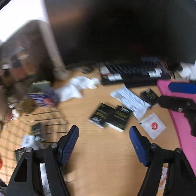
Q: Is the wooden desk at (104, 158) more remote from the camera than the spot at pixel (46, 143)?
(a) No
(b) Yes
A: (a)
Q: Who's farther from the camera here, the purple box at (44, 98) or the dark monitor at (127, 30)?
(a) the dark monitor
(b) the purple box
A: (b)
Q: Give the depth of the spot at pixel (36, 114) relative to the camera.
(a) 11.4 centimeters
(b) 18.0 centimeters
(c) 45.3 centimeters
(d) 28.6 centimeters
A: (d)
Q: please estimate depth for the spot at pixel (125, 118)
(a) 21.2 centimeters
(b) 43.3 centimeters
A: (a)
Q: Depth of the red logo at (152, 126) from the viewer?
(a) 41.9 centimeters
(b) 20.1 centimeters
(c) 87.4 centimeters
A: (b)
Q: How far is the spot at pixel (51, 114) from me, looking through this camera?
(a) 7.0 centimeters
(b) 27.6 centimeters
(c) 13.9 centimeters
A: (b)
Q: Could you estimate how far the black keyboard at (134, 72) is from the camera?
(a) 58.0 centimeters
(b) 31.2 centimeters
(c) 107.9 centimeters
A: (b)
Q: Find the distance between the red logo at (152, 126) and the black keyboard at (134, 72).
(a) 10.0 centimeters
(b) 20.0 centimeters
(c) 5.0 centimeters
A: (b)
